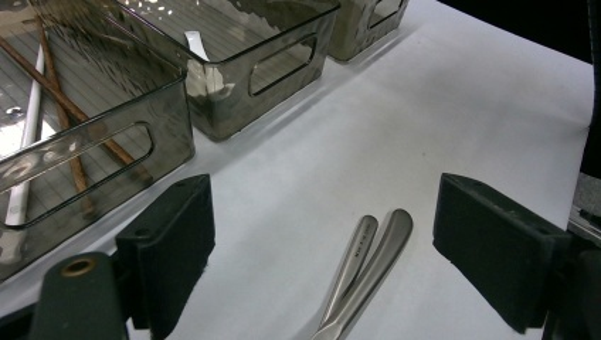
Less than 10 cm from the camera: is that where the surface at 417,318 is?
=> nope
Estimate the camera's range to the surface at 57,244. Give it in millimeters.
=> Somewhere near 184 mm.
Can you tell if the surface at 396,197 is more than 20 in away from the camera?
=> nope
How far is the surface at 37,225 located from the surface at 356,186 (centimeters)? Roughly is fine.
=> About 21 cm apart.
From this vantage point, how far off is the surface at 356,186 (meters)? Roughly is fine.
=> The camera is 0.25 m from the surface at 356,186.
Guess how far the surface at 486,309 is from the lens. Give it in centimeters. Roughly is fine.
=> I'd estimate 20 cm.
